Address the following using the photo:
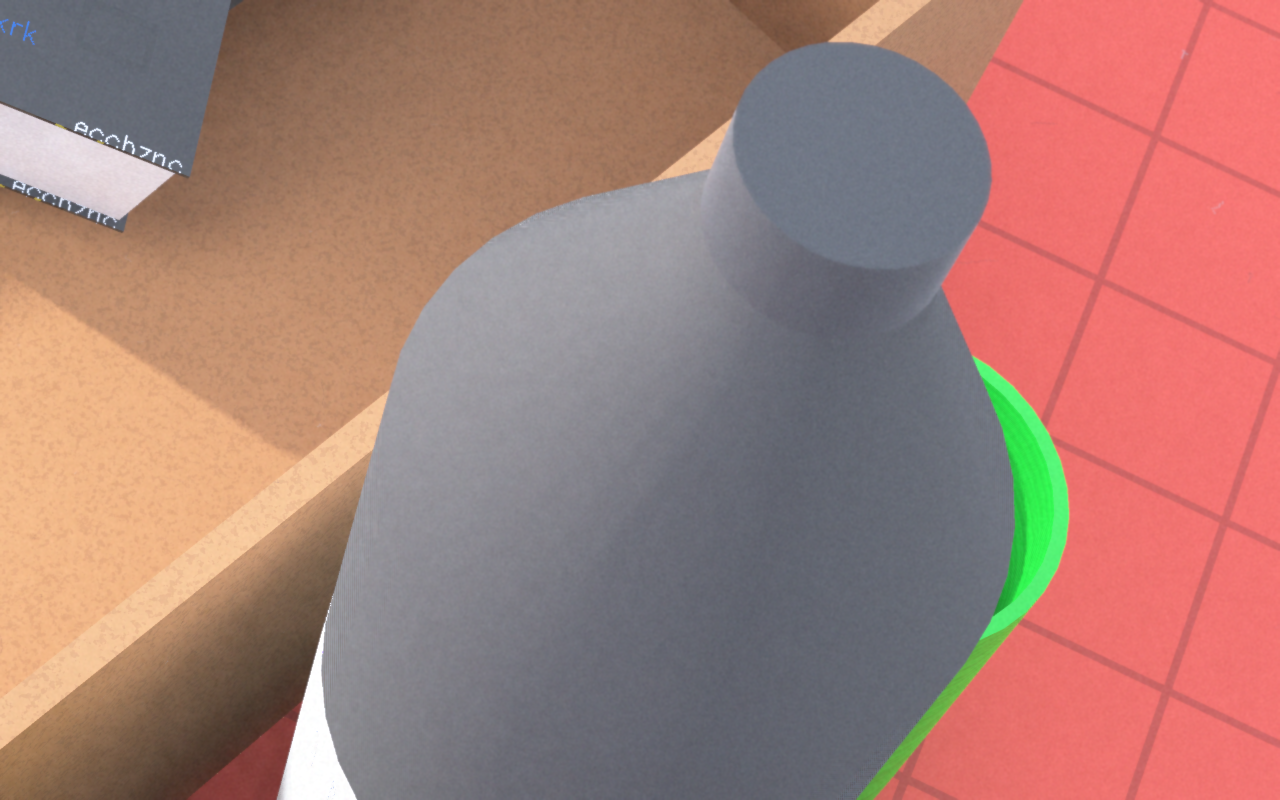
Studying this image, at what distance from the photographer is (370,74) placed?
2.215 feet

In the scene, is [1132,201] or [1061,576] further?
[1132,201]

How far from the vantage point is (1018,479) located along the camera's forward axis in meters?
0.55

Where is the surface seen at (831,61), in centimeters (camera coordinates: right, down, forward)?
(2.2, -3.8, 31.8)

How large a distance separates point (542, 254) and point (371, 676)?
2.88 inches

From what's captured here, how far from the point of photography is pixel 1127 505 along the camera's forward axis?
2.186ft

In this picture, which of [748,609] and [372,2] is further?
[372,2]

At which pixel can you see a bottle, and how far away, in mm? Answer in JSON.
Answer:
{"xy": [683, 477], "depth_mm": 336}

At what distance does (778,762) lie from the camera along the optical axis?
0.36m

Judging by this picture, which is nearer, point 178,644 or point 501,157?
point 178,644

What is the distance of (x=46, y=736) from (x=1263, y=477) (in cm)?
32.6

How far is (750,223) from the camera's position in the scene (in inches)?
12.18

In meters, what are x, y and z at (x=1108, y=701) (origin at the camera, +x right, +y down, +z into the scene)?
(0.107, 0.069, 0.641)

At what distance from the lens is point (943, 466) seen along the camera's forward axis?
350 mm

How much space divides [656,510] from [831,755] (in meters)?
0.05

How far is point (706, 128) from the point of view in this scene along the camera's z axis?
68.8cm

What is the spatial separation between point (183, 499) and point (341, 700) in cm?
20.2

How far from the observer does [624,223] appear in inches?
13.68
